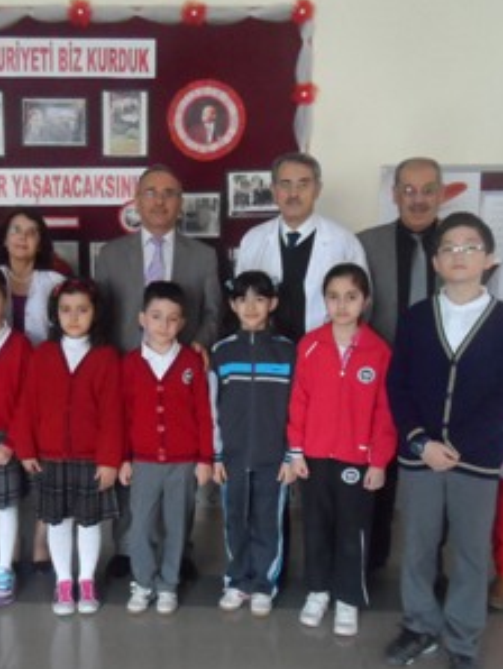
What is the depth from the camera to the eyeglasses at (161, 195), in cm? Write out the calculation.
Edge pixels: (137, 195), (181, 196)
Real span across the line of sight: about 17.1 cm
Span in the image = sqrt((181 - 137)^2 + (196 - 195)^2) = 44 px
Focal length: about 700 px
Distance from the camera = focal length * real span / span in the image = 700 * 17.1 / 44 = 272.0 cm
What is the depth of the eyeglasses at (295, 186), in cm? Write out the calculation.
Edge pixels: (273, 186), (317, 183)
Real span across the line of sight: about 16.7 cm
Span in the image = sqrt((317 - 273)^2 + (186 - 183)^2) = 44 px
Distance from the camera = focal length * real span / span in the image = 700 * 16.7 / 44 = 265.7 cm
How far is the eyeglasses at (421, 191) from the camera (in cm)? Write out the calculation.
Edge pixels: (396, 191), (441, 189)
Real span across the line of sight: about 16.9 cm
Span in the image = sqrt((441 - 396)^2 + (191 - 189)^2) = 45 px
Distance from the camera = focal length * real span / span in the image = 700 * 16.9 / 45 = 262.9 cm
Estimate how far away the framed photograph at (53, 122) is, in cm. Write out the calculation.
Edge pixels: (21, 122), (86, 122)
Real span across the line of sight: about 31.2 cm
Span in the image = 86 - 21 = 65 px
Distance from the camera = focal length * real span / span in the image = 700 * 31.2 / 65 = 336.0 cm
